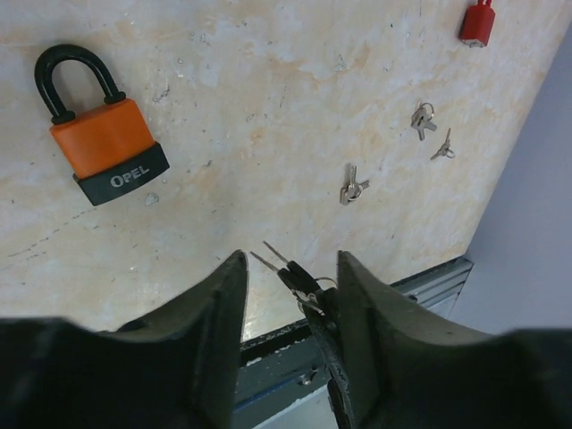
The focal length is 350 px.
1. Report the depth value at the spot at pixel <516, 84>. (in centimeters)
48.2cm
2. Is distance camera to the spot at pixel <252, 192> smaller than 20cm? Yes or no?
no
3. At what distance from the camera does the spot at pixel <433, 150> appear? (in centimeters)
41.7cm
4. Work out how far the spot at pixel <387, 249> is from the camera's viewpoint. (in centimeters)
45.6cm
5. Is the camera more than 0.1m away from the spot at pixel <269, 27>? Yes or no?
yes
